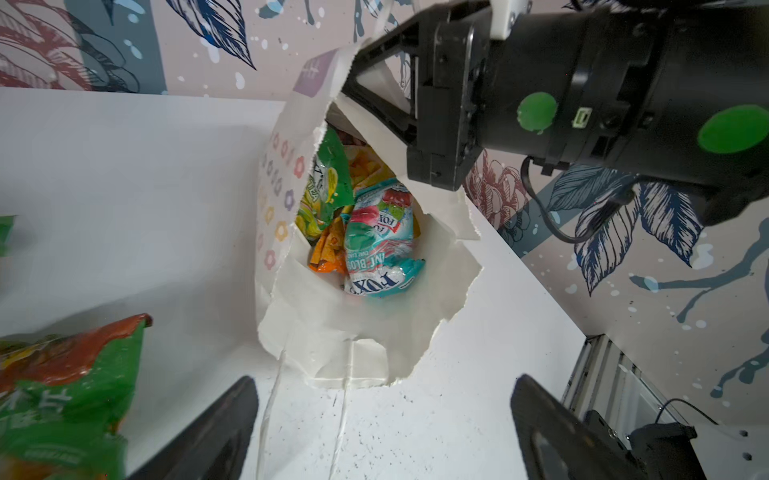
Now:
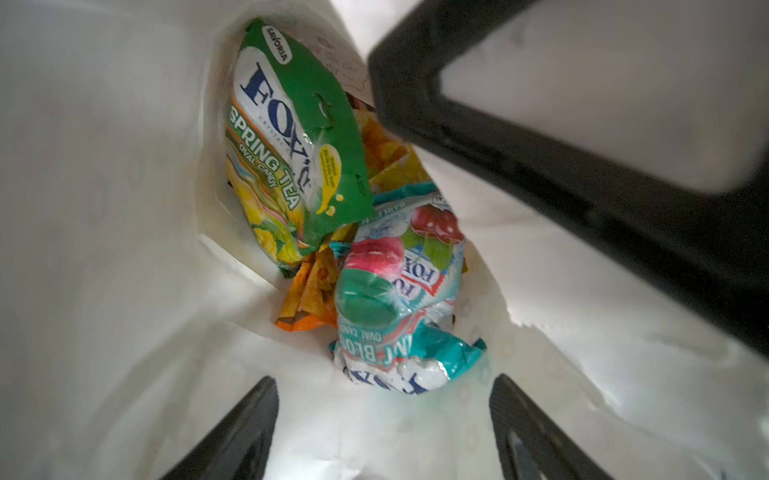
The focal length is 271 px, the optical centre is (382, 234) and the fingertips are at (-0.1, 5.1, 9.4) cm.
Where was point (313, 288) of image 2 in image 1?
[329, 247]
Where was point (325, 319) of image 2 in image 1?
[336, 264]
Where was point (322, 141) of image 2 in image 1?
[329, 165]
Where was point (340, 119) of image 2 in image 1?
[337, 154]
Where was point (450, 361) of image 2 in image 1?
[405, 266]
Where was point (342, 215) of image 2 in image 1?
[336, 203]
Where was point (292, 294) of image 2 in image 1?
[316, 251]
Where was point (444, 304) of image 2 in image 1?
[405, 246]
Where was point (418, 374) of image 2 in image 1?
[388, 272]
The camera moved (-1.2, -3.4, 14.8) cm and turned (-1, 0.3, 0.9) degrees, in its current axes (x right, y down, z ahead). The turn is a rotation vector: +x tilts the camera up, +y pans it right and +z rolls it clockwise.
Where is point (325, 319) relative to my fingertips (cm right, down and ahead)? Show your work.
Match in image 1: (336, 264)
Lens distortion: small
Corrected for the turn = (336, 264) rotated by (1, -0.3, -0.9) degrees = (335, 260)
Parallax in y = 260 − 319 = -59 px
Pixels from centre = 260 − 234 = 26 px
Depth = (focal length × move down − pixels from centre × move ahead) / parallax = (271 × (-3.4) − 26 × 14.8) / (-59) = (-921.4 − 384.8) / (-59) = -1306.2 / (-59) = 22.1 cm
Right of the camera ≈ -4.7 cm
Down from the camera ≈ 6.5 cm
Offset = (right, down, depth) − fingertips = (-4.7, 6.5, 22.1) − (-0.1, 5.1, 9.4) = (-4.6, 1.4, 12.7) cm
Between the fingers? no
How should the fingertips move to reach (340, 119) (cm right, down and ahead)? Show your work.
Match in image 1: (337, 154)
Lens distortion: small, but non-square pixels can throw off triangulation
Depth ≈ 15.4 cm
Right of the camera ≈ -2.4 cm
Down from the camera ≈ -6.1 cm
Offset = (right, down, depth) − fingertips = (-2.4, -6.1, 15.4) − (-0.1, 5.1, 9.4) = (-2.3, -11.2, 6.0) cm
Between the fingers? no
